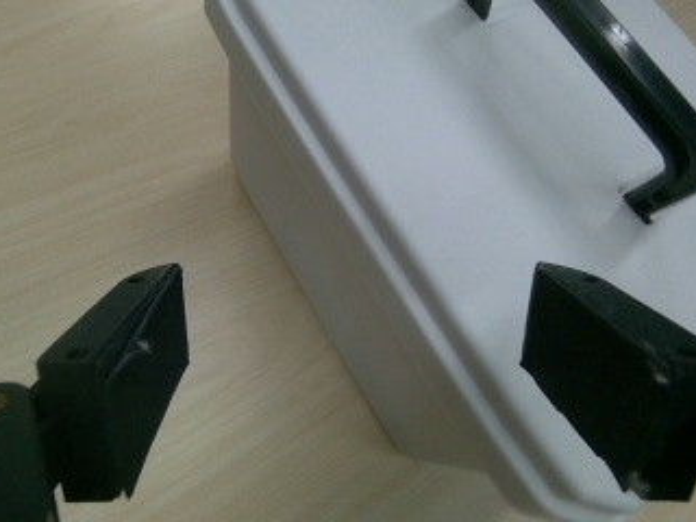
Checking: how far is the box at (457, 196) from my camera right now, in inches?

approx. 6.4in

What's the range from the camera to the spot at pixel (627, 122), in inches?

approx. 7.8in

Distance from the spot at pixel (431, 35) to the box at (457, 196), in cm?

approx. 6.9cm

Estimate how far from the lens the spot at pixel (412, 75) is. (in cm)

approx. 17.5cm

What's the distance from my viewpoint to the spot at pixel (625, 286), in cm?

approx. 17.0cm

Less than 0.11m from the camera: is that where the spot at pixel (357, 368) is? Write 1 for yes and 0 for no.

0

